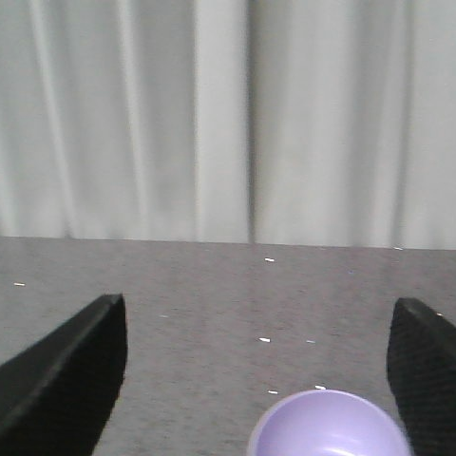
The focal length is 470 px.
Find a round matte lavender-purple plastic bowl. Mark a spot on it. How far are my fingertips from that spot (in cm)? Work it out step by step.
Where the fingertips would meet: at (261, 329), depth ≈ 12.0 cm
Round matte lavender-purple plastic bowl: at (315, 422), depth ≈ 45.6 cm
Forward = object depth - fingertip depth = 45.6 - 12.0 = 33.6 cm
Right of the fingertips ≈ 5.3 cm
Down from the fingertips ≈ 17.3 cm
Distance = √(forward² + right² + down²) = √(33.6² + 5.3² + 17.3²) = 38.2 cm
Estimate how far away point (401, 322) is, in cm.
11.1
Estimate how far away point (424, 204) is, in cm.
77.2
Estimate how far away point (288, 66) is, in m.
0.704
